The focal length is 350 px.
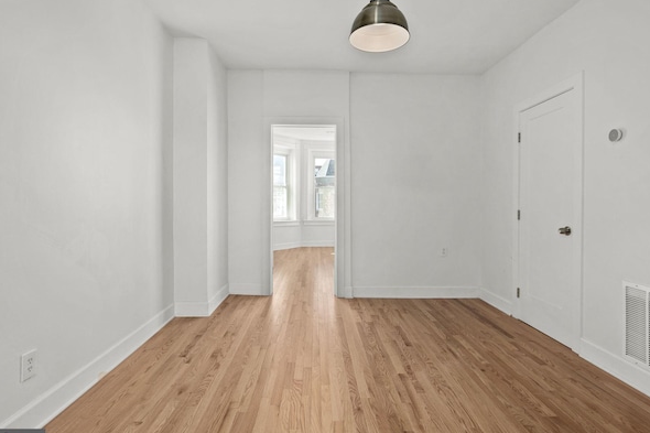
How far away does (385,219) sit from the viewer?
14.9 feet

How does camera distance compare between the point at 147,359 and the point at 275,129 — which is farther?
the point at 275,129

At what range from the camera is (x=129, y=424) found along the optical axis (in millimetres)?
1839

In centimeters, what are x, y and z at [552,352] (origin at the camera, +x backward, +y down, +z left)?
(-287, 112, -187)

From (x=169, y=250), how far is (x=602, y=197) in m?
3.83

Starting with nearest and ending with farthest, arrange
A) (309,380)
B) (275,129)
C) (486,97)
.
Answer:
(309,380) < (486,97) < (275,129)

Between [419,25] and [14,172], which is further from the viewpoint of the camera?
[419,25]

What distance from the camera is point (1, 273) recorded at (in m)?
1.61

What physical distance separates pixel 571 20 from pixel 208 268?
409 cm

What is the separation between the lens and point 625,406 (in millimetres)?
2084

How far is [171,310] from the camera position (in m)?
3.58

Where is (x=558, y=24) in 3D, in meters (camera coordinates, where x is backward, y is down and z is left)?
(-3.14, -1.71, -2.08)

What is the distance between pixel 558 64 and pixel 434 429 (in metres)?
3.19

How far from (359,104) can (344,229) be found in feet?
5.37

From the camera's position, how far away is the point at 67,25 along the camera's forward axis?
206 centimetres

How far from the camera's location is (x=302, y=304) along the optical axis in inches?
163

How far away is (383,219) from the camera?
14.9 ft

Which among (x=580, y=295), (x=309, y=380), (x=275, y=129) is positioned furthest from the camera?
(x=275, y=129)

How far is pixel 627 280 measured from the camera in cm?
245

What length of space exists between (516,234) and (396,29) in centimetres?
265

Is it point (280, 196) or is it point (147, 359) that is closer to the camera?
point (147, 359)

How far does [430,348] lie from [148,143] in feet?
9.94

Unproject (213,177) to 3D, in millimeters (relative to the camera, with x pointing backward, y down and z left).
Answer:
(-3938, -437, 1269)
